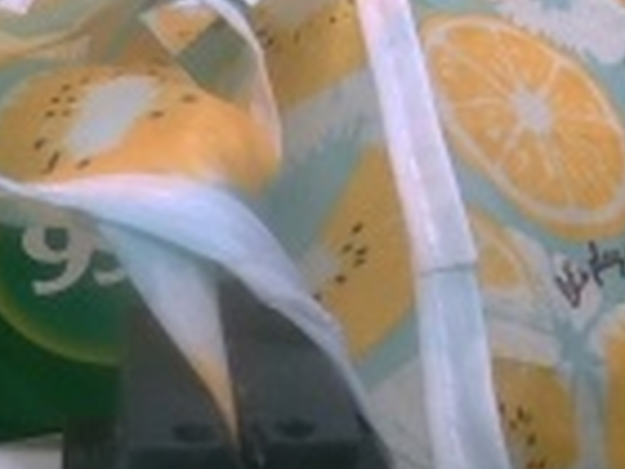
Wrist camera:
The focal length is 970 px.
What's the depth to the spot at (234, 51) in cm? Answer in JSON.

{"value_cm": 15.2}

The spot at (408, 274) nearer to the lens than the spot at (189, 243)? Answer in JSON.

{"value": false}

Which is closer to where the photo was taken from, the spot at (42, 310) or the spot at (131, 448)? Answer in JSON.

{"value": "spot at (131, 448)"}

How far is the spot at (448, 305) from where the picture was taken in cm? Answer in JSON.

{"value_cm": 12.1}

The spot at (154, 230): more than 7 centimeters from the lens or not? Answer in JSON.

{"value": true}

